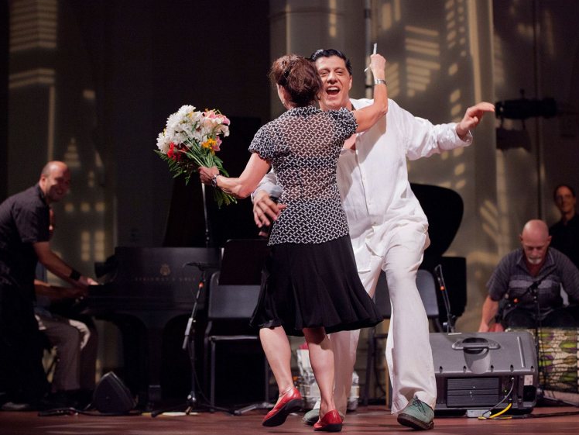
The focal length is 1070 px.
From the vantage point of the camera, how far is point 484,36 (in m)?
8.64

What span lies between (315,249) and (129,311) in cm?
289

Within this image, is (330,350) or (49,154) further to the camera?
(49,154)

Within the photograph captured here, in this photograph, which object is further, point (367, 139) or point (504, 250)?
point (504, 250)

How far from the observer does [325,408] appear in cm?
415

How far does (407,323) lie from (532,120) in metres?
6.57

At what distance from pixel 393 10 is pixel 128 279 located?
3.43m

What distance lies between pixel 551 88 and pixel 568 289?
4.12m

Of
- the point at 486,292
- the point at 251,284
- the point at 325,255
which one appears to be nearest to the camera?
the point at 325,255

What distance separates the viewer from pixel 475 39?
336 inches

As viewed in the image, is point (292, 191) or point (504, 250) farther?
point (504, 250)

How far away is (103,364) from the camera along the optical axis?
32.6 feet

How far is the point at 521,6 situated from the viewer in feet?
34.6

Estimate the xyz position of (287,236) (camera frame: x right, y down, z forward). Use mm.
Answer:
(-8, 75, 4156)

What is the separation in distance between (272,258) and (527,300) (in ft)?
10.2

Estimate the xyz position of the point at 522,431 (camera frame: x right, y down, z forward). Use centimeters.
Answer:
(90, 83, 412)

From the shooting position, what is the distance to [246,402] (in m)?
7.85

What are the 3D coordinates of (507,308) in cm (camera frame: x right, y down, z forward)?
(141, 59, 691)

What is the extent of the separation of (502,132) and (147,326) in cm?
474

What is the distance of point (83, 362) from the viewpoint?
776 cm

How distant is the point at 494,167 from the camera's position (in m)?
8.70

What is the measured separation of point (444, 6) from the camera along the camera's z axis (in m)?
8.70

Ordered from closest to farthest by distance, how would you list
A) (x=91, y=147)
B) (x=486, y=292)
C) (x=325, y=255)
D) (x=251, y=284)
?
(x=325, y=255), (x=251, y=284), (x=486, y=292), (x=91, y=147)
